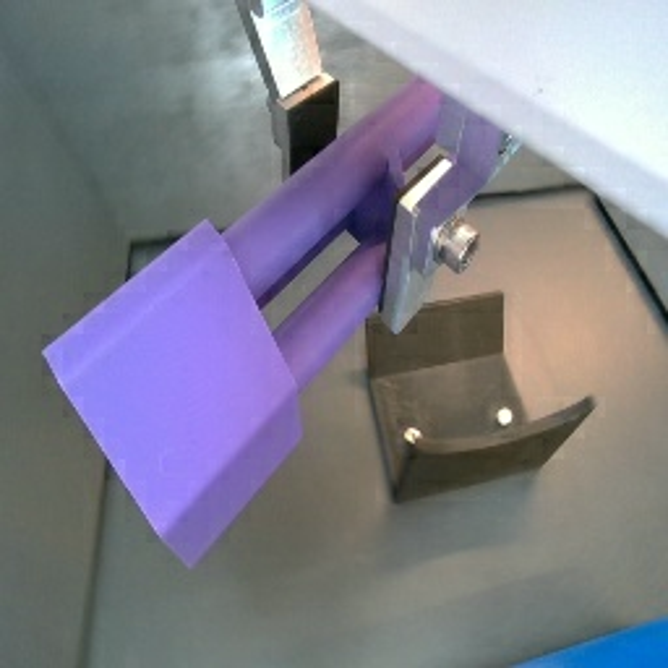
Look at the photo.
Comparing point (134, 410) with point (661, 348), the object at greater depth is point (661, 348).
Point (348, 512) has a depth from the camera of 29.4 cm.
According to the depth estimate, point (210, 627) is 25.9 cm from the camera.
